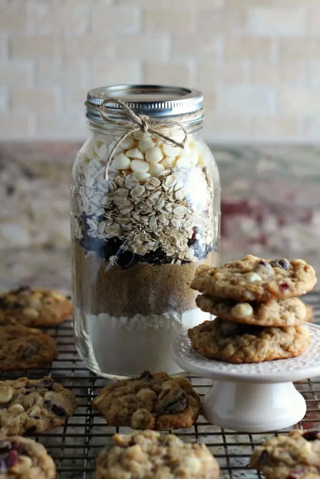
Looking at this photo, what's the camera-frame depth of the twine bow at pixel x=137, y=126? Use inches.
26.9 in or so.
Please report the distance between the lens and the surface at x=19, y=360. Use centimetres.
Around 73.1 cm.
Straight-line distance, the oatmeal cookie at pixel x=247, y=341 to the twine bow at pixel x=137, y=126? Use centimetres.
Best guess: 14.8 cm.
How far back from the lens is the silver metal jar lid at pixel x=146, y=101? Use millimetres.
Roughly 684 mm from the viewpoint.
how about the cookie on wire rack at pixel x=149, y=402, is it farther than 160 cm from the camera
no
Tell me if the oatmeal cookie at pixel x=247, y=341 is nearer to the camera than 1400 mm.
yes
